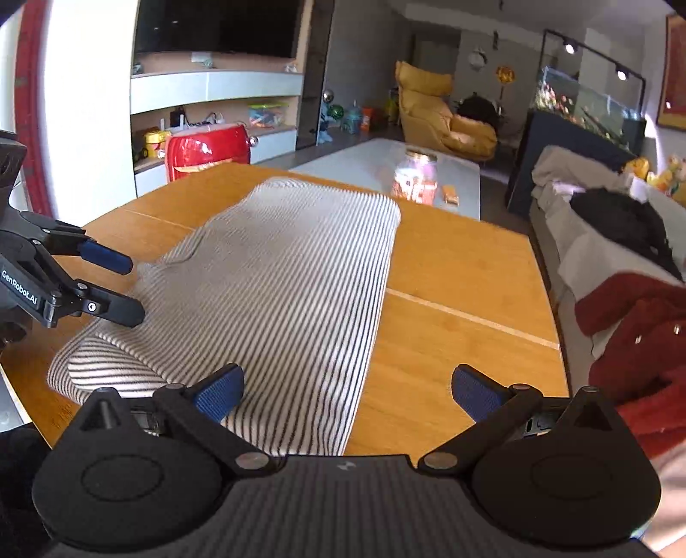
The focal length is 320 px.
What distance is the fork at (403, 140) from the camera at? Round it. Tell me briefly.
I don't see a fork.

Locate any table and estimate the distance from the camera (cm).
(450, 266), 35 centimeters

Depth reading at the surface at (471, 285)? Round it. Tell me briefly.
Estimated at 33 centimeters.

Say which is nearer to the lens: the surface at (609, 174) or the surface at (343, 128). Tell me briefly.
Looks like the surface at (609, 174).

